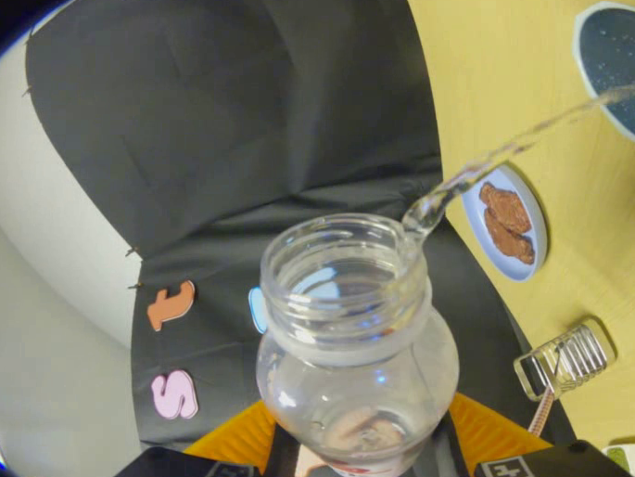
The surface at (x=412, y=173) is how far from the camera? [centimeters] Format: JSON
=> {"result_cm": 93.8}
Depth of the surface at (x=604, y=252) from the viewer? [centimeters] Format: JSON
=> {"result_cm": 19.6}
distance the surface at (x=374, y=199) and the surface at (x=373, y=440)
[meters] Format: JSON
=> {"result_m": 0.920}
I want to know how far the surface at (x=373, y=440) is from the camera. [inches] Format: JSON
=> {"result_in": 3.0}
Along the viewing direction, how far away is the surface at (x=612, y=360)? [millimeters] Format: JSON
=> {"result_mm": 169}
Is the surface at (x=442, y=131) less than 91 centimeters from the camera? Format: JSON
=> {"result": true}
